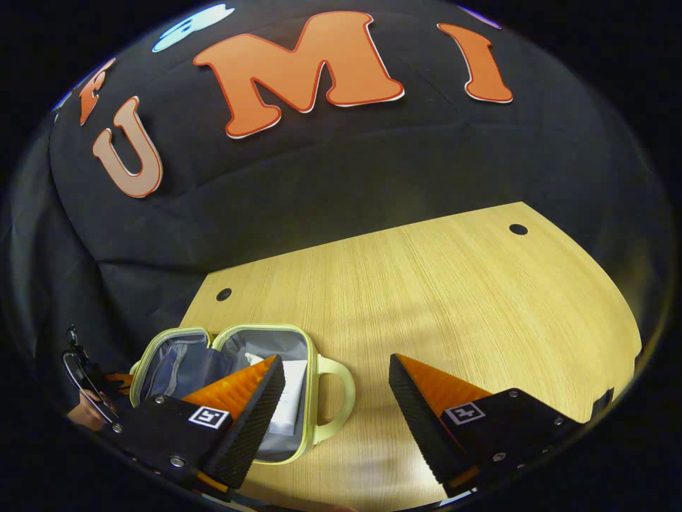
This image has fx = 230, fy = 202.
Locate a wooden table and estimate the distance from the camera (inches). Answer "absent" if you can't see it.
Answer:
(x=442, y=299), 15.4 inches
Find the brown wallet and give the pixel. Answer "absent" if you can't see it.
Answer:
absent
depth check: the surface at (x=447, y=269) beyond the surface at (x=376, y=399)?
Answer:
yes
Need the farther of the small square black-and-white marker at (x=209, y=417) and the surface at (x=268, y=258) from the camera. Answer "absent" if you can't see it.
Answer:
surface at (x=268, y=258)
